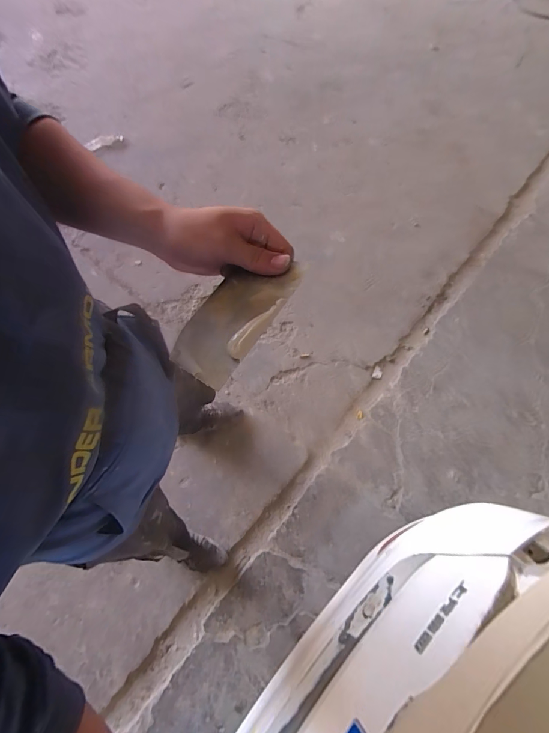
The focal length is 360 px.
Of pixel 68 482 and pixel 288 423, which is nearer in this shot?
pixel 68 482

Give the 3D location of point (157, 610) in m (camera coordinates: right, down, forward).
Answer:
(-0.418, 0.862, 1.290)

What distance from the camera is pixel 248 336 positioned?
303 millimetres

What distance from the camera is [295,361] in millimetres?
1661

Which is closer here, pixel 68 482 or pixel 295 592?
pixel 68 482

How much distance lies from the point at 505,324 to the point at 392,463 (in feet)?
3.135

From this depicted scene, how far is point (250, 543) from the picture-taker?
4.567 ft

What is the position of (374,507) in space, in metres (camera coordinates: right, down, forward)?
(0.390, 0.550, 1.441)

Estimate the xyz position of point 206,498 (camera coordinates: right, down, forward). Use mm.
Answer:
(-274, 526, 1445)

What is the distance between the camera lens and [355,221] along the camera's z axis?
202.9 cm

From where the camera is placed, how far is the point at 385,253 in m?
1.944

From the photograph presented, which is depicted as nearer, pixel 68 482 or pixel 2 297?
pixel 2 297

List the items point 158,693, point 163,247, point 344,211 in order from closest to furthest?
point 163,247, point 158,693, point 344,211

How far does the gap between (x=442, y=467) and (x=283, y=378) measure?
0.748 meters

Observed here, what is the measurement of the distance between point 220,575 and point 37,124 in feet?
4.690

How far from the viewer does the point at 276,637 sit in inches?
49.91

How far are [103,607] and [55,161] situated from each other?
1.466 meters

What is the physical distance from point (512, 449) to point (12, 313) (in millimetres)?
1795

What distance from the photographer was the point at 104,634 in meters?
1.285

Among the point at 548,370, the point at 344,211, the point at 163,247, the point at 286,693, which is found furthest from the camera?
the point at 344,211

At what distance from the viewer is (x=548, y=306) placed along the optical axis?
1889mm

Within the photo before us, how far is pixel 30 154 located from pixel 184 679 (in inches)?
60.08

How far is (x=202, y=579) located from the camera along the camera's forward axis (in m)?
1.313
